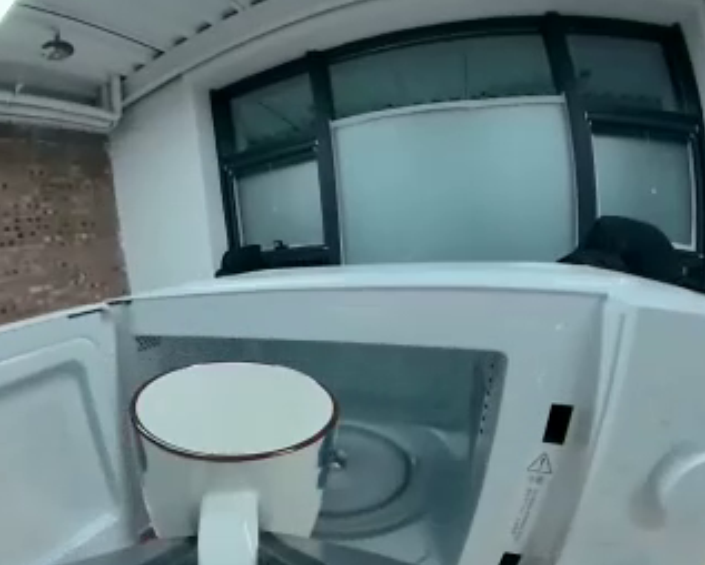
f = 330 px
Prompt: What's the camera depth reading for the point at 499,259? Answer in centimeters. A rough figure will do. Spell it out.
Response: two hundred fifty-one centimetres

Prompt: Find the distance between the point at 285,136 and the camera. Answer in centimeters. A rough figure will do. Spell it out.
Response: two hundred seventy-nine centimetres

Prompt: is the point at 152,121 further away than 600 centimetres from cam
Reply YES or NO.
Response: NO

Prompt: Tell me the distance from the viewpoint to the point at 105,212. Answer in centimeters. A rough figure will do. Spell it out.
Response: two hundred seventy-nine centimetres

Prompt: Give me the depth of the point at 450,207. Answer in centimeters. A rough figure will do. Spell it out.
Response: two hundred fifty-six centimetres

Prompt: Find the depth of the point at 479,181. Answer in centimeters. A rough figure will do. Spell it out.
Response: two hundred forty-nine centimetres

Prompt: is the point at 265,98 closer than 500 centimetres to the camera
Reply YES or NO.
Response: YES

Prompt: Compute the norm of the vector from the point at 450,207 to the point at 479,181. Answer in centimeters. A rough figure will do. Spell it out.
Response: twenty-seven centimetres

